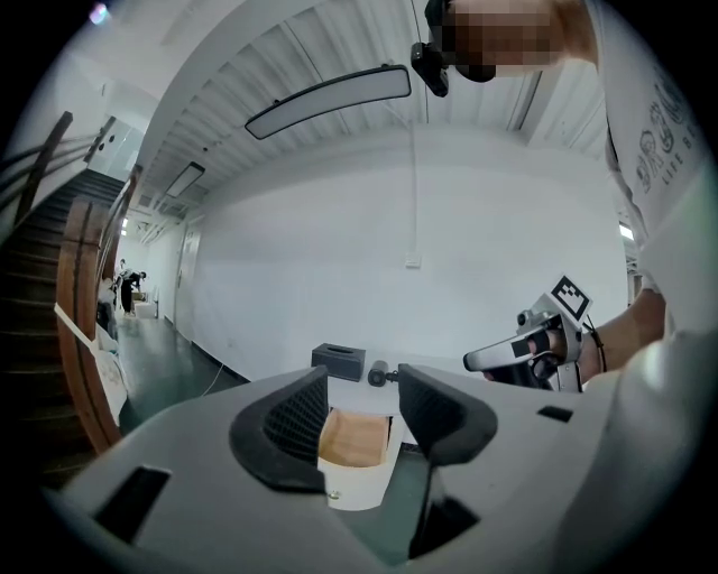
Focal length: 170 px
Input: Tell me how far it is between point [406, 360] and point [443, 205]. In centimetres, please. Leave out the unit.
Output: 102.7
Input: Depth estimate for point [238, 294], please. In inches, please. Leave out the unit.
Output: 60.0
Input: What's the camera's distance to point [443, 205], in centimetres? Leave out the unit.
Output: 98.9
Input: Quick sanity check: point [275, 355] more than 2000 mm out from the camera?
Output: no
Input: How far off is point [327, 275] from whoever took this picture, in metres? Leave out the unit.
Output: 1.203
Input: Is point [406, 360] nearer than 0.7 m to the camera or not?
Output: no
